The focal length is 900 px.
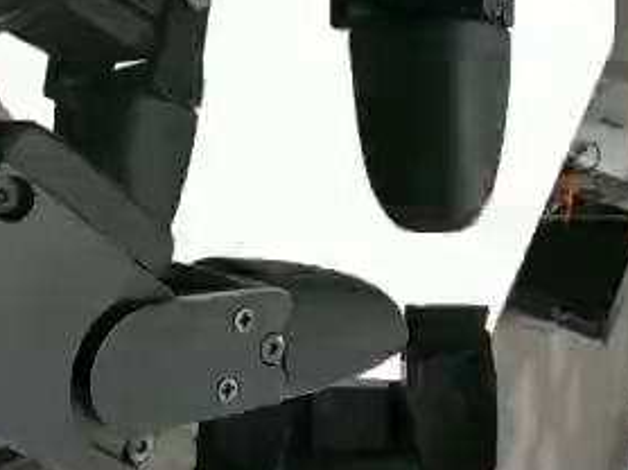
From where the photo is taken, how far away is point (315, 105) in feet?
1.254

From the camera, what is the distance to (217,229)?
348mm

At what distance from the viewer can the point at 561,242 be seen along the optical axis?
278.6 cm

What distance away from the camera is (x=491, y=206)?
653 mm

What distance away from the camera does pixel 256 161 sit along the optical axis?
1.168 feet

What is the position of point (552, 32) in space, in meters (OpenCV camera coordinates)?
(0.184, -0.156, 0.664)

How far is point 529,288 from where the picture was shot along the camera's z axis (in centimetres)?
282.6

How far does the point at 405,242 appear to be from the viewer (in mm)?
524

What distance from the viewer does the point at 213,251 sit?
13.80 inches

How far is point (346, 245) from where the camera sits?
17.84 inches
